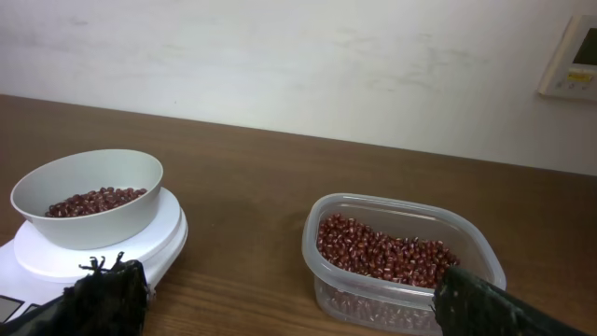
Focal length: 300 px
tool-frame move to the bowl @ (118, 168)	19.8 cm to the left / 6.8 cm down / 23.0 cm forward
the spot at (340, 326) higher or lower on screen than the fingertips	Lower
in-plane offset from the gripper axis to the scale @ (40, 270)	21.5 cm to the left / 11.1 cm down
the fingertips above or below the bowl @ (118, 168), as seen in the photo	Below
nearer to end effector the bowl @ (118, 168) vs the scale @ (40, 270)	The scale
